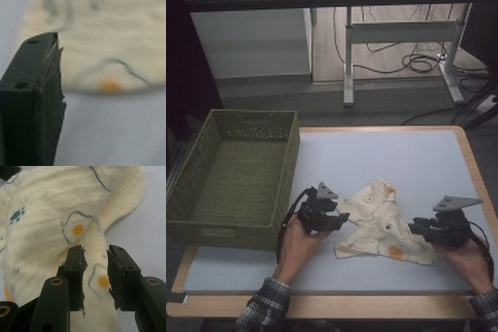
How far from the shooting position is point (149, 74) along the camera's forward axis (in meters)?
0.147

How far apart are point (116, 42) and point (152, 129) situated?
0.042 meters

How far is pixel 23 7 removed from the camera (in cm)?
16.1

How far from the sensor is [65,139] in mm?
135

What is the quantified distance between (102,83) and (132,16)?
0.037m

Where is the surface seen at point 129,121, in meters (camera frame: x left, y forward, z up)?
(-0.019, 0.139, -0.015)

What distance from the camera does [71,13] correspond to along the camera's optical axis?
159 millimetres

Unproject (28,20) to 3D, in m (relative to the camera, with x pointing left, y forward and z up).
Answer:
(0.024, 0.158, 0.028)

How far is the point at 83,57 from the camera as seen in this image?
15.0 centimetres

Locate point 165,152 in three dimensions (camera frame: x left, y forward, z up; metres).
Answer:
(-0.032, 0.134, -0.027)

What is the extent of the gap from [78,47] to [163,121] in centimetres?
4.8

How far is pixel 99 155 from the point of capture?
13.3cm

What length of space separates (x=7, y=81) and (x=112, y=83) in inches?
2.77

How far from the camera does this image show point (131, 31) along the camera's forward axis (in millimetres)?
156

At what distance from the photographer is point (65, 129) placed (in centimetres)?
13.7

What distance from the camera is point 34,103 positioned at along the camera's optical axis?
3.11 inches
